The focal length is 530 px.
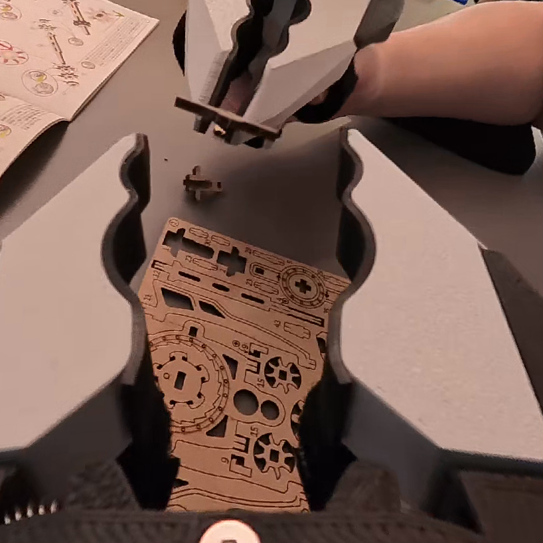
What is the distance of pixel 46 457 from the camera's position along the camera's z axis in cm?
6.7

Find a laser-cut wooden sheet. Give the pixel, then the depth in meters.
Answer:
(243,339), 0.237 meters

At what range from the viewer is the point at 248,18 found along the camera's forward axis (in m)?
0.170

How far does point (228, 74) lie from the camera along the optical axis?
15.9 centimetres

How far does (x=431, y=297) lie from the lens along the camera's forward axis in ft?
0.282

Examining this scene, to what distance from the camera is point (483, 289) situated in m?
0.088

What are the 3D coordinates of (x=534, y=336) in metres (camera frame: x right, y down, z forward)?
(0.037, 0.008, 0.081)

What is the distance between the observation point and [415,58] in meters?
0.361

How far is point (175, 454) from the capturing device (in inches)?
7.79

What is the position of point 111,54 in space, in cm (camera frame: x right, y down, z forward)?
(-10.8, -14.8, 33.3)

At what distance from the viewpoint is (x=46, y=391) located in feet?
0.236
